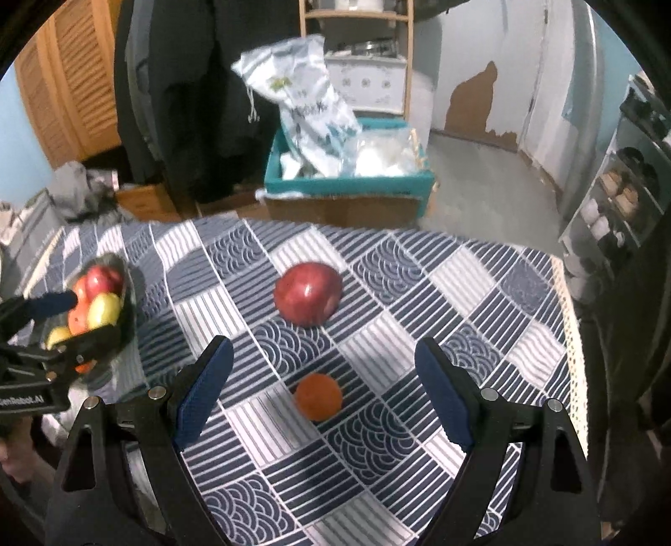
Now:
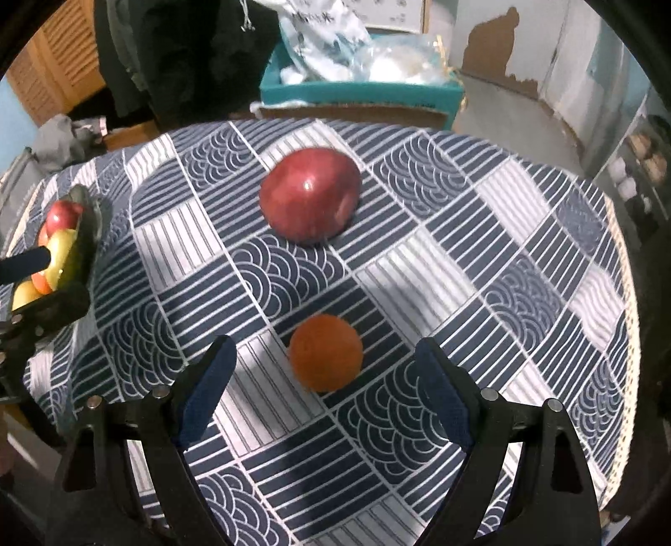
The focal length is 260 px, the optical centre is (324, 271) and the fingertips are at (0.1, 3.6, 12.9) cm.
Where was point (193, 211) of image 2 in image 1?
[221, 295]
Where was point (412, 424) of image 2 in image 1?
[378, 444]
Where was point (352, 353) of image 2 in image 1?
[336, 398]
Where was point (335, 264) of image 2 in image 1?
[325, 339]
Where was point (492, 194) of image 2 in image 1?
[444, 279]
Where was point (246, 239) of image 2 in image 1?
[263, 320]
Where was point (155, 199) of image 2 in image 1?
[188, 281]
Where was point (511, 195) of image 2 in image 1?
[459, 278]
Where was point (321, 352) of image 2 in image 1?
[316, 396]
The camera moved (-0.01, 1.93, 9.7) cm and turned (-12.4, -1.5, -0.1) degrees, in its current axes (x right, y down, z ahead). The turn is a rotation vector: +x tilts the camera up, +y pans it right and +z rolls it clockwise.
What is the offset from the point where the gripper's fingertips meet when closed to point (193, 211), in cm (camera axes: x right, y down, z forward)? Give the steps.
Same point in image 1: (221, 295)
Lens distortion: too large to triangulate
Estimated depth ~ 21.9 cm
Right of the camera ~ -12.4 cm
Down from the camera ~ -5.7 cm
Offset = (right, down, depth) - fingertips = (-12.4, -5.7, 21.9) - (0.1, 3.6, 12.9) = (-12.5, -9.3, 9.0) cm
Between the fingers? no
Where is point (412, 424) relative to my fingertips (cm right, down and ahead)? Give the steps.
Same point in image 1: (378, 444)
Lens distortion: too large to triangulate
Estimated depth ~ 14.7 cm
Right of the camera ~ 6.0 cm
Down from the camera ~ 10.4 cm
Offset = (right, down, depth) - fingertips = (6.0, 10.4, 14.7) - (0.1, 3.6, 12.9) = (5.9, 6.8, 1.8) cm
Between the fingers? no
